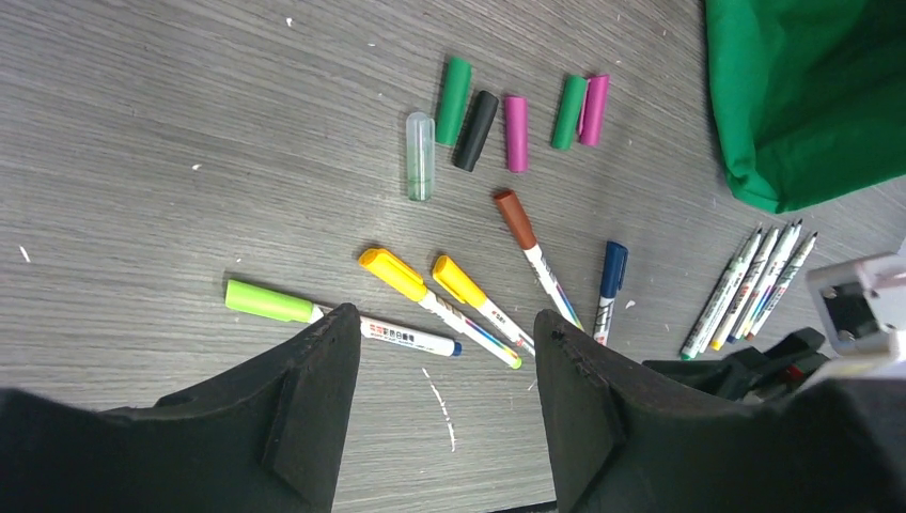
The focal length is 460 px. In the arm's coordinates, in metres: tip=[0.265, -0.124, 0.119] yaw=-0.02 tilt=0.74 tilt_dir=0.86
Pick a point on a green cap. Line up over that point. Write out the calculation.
Green cap: at (253, 299)
Where the gripper would land: (344, 237)
Gap right in the image ≈ -0.048 m
Gap up in the image ≈ -0.021 m
Image right, in the arm's axes = (cos(yaw), sin(yaw)) = (cos(-0.02), sin(-0.02)) = (1.000, -0.020)
Image up, in the arm's axes = (-sin(yaw), cos(yaw)) = (0.020, 1.000)
Move = gap right × image right + gap up × image up = -0.048 × (1.000, -0.020) + (-0.021) × (0.020, 1.000) = (-0.048, -0.020) m
Goal = tip + move = (0.265, -0.124) + (-0.048, -0.020) = (0.217, -0.144) m
Distance to move = √((-0.048)² + (-0.020)²) = 0.052 m
Lined up already (within 0.02 m)? 0.052 ≥ 0.02, so no
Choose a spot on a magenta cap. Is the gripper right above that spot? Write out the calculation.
Magenta cap: at (514, 102)
Where the gripper would land: (344, 237)
Gap right in the image ≈ 0.094 m
Gap up in the image ≈ 0.066 m
Image right, in the arm's axes = (cos(yaw), sin(yaw)) = (cos(-0.02), sin(-0.02)) = (1.000, -0.020)
Image up, in the arm's axes = (-sin(yaw), cos(yaw)) = (0.020, 1.000)
Move = gap right × image right + gap up × image up = 0.094 × (1.000, -0.020) + 0.066 × (0.020, 1.000) = (0.095, 0.064) m
Goal = tip + move = (0.265, -0.124) + (0.095, 0.064) = (0.360, -0.060) m
Distance to move = √(0.095² + 0.064²) = 0.115 m
Lined up (within 0.02 m)? 0.115 ≥ 0.02, so no
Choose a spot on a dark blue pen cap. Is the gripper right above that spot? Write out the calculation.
Dark blue pen cap: at (618, 253)
Where the gripper would land: (344, 237)
Gap right in the image ≈ 0.193 m
Gap up in the image ≈ -0.037 m
Image right, in the arm's axes = (cos(yaw), sin(yaw)) = (cos(-0.02), sin(-0.02)) = (1.000, -0.020)
Image up, in the arm's axes = (-sin(yaw), cos(yaw)) = (0.020, 1.000)
Move = gap right × image right + gap up × image up = 0.193 × (1.000, -0.020) + (-0.037) × (0.020, 1.000) = (0.192, -0.041) m
Goal = tip + move = (0.265, -0.124) + (0.192, -0.041) = (0.457, -0.165) m
Distance to move = √(0.192² + (-0.041)²) = 0.196 m
Lined up (within 0.02 m)? 0.196 ≥ 0.02, so no
